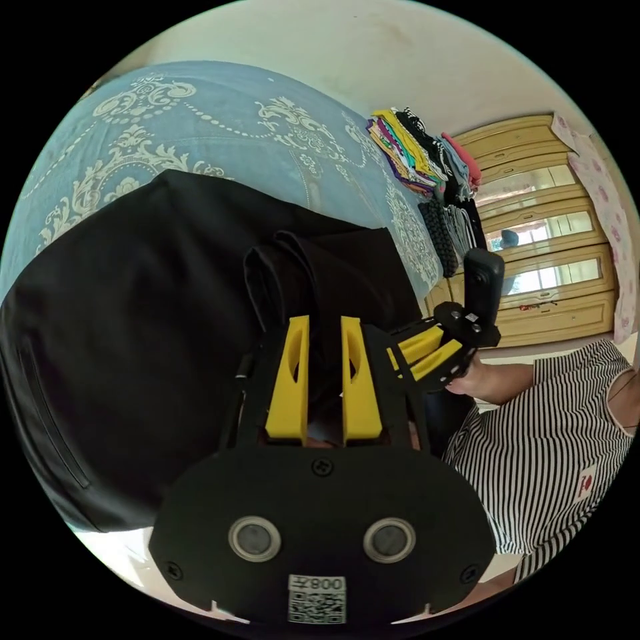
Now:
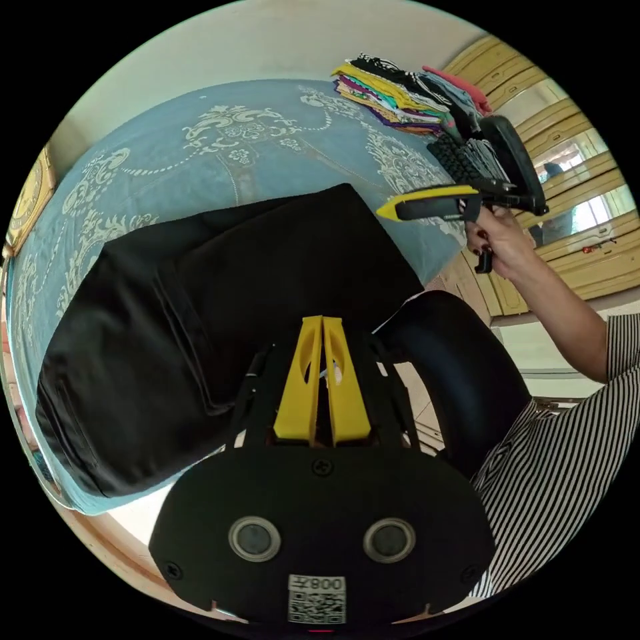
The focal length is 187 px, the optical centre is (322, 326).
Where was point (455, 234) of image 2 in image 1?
[428, 281]
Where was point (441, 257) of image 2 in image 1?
[420, 298]
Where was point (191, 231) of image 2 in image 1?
[285, 216]
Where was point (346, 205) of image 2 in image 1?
[384, 247]
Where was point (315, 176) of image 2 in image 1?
[359, 211]
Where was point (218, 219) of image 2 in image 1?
[308, 217]
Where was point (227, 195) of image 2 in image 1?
[300, 195]
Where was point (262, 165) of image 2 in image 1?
[325, 182]
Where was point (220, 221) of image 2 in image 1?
[310, 221]
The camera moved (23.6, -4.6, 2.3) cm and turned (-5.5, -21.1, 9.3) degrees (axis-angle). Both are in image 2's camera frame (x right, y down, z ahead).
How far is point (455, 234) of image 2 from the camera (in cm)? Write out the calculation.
Match in image 1: (428, 281)
Lens distortion: too large to triangulate
Estimated depth ≈ 52.2 cm
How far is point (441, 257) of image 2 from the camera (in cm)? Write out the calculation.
Match in image 1: (420, 298)
Lens distortion: too large to triangulate
Estimated depth ≈ 47.6 cm
